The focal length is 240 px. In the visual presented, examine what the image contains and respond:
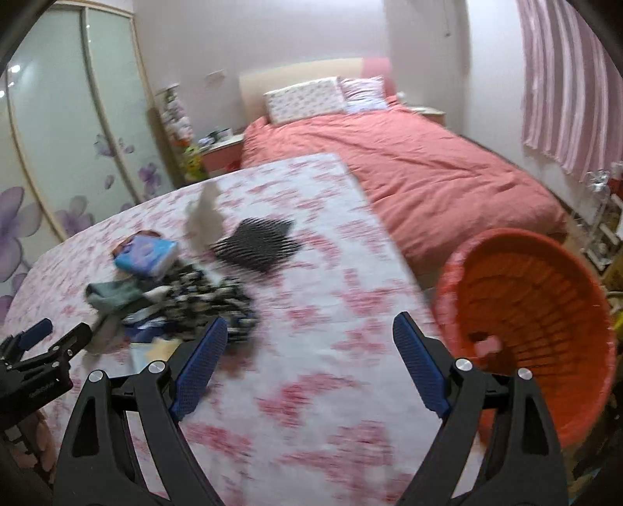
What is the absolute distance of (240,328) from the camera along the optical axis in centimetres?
16.8

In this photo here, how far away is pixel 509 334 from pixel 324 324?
1.167ft

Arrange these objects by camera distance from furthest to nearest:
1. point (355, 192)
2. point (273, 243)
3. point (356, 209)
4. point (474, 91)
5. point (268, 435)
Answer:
point (474, 91)
point (355, 192)
point (356, 209)
point (273, 243)
point (268, 435)

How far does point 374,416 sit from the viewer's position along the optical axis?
127mm

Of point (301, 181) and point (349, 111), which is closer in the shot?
point (301, 181)

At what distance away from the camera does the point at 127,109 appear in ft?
4.067

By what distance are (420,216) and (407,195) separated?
0.120 meters

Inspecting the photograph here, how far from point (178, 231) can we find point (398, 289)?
31.9cm

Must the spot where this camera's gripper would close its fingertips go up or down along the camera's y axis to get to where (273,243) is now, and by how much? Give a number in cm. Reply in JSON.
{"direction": "up", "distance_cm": 4.7}

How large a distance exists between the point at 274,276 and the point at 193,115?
2.368 meters

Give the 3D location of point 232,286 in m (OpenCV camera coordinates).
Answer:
(-0.064, 0.027, 0.187)

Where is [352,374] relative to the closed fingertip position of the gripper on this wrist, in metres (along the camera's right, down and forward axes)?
(0.028, 0.049, 0.024)

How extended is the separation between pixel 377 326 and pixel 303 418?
0.295 feet

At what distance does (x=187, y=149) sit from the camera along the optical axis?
1880 millimetres

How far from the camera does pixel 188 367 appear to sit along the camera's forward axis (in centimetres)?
7.0

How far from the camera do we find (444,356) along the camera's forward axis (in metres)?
0.074

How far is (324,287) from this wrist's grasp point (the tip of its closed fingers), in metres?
0.087

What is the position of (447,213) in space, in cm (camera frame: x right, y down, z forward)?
(42.7, -12.4, 66.1)

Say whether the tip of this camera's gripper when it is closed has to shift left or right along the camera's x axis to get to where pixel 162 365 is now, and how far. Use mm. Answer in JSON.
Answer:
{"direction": "left", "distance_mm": 53}

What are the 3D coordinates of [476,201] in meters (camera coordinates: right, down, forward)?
(0.575, -0.182, 0.686)

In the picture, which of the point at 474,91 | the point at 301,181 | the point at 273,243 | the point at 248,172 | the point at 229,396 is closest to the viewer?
the point at 229,396

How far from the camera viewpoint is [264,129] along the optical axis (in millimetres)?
1689

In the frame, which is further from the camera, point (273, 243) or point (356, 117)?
point (356, 117)

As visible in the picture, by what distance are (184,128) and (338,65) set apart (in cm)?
153.1

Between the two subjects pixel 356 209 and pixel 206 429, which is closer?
pixel 206 429

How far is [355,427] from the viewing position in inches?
4.86

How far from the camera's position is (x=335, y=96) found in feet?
5.846
